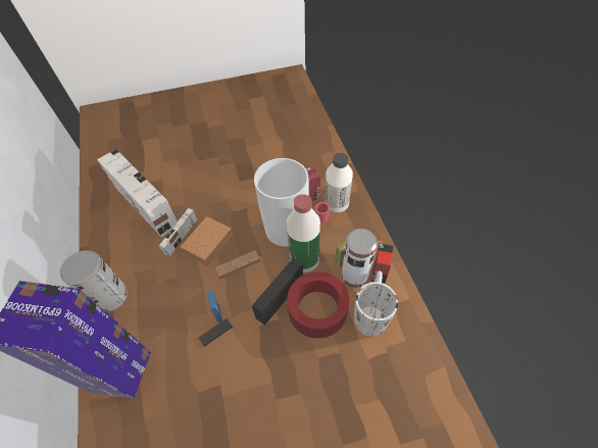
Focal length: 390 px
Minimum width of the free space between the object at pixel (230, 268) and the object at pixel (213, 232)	20 mm
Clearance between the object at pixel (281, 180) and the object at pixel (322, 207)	21 mm
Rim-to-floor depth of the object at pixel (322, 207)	29 mm
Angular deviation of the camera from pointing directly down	36°
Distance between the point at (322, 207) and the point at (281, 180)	120 mm
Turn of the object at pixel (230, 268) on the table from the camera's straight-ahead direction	65°
